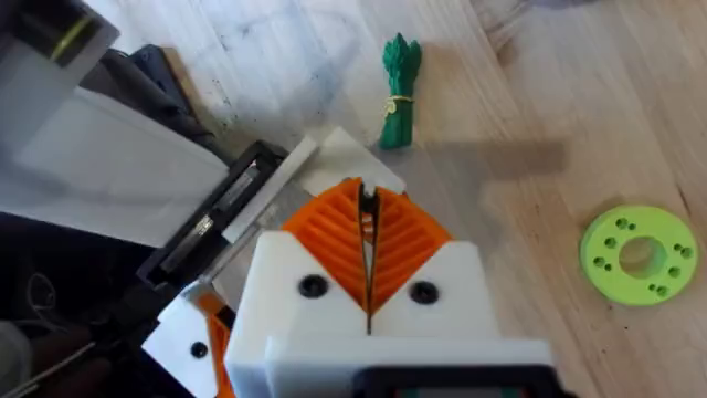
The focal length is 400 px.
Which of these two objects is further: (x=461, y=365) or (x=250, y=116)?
(x=250, y=116)

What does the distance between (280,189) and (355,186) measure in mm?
63

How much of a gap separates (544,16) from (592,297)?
26.2 cm

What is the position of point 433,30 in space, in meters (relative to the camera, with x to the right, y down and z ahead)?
(0.070, -0.152, 0.376)

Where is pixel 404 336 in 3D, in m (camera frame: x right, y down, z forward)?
(0.013, 0.040, 0.112)

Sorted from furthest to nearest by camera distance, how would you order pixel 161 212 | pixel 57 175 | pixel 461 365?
pixel 161 212
pixel 57 175
pixel 461 365

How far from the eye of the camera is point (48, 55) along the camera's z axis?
134mm

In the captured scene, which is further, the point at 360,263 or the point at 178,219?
the point at 178,219

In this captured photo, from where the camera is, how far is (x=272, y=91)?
1.329 feet

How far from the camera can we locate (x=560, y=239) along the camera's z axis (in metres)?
0.376

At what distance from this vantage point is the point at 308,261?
13.4cm

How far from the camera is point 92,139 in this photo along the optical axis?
169mm

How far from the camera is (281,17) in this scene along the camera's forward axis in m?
0.397

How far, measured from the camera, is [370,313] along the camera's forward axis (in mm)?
122

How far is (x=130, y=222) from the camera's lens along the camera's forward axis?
200 mm

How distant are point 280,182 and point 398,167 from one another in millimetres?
196

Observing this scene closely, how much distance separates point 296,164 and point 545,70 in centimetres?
26.9

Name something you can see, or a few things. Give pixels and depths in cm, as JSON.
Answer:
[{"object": "green vegetable", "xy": [400, 91], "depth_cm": 36.6}]
